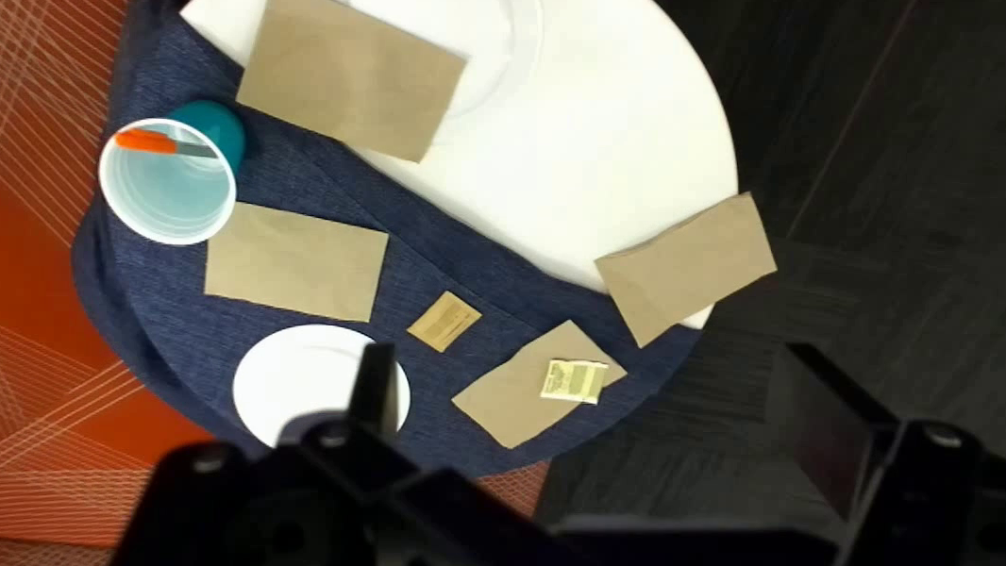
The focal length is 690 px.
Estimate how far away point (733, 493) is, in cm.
194.2
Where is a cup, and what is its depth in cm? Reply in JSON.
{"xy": [167, 191], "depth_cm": 58.0}
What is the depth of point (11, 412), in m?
1.087
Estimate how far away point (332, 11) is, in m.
0.552
